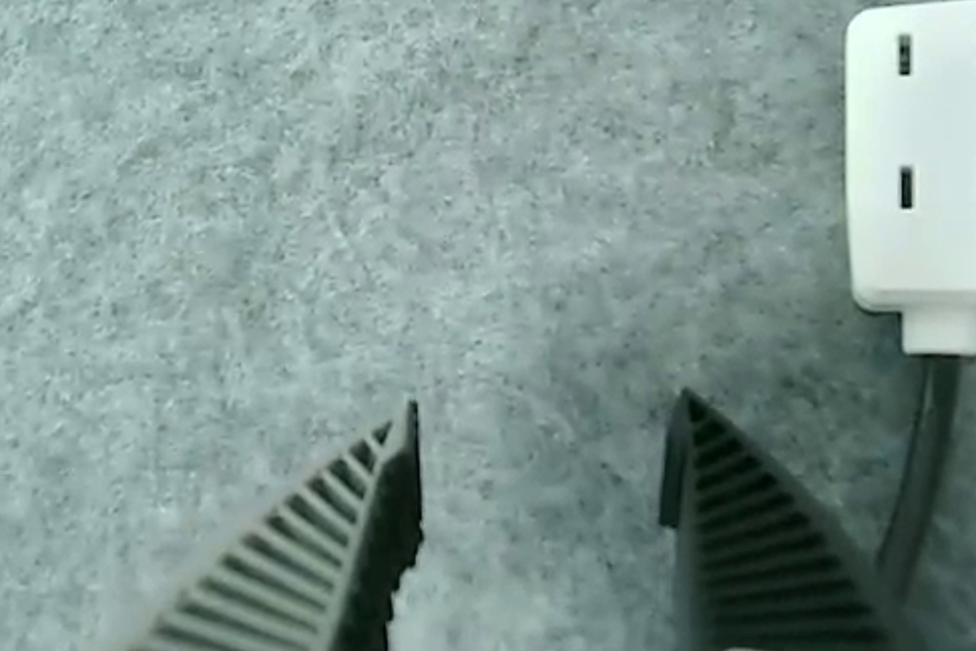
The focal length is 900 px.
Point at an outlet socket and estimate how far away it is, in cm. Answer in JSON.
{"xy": [946, 153], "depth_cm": 14.2}
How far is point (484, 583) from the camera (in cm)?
16.1
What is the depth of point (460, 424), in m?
0.171
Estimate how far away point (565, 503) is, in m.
0.161
